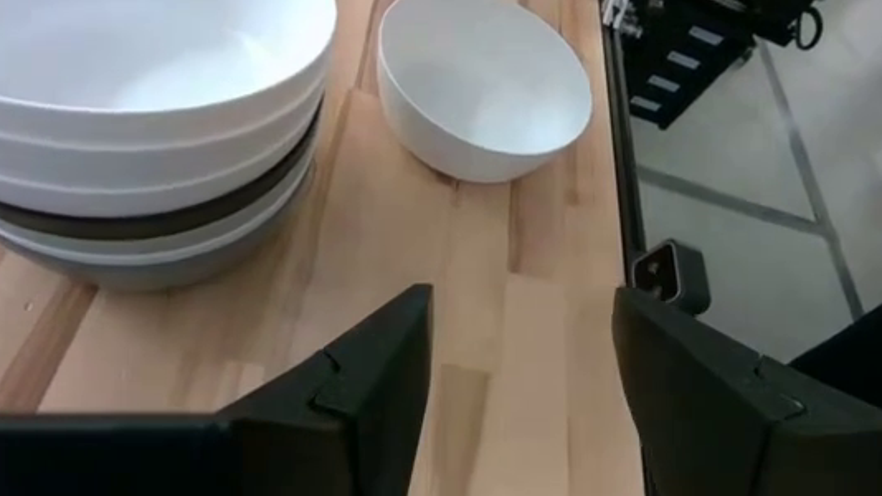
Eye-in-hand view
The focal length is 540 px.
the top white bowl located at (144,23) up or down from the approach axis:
up
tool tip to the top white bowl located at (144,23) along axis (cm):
17.5
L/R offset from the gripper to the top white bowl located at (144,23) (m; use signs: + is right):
-0.174
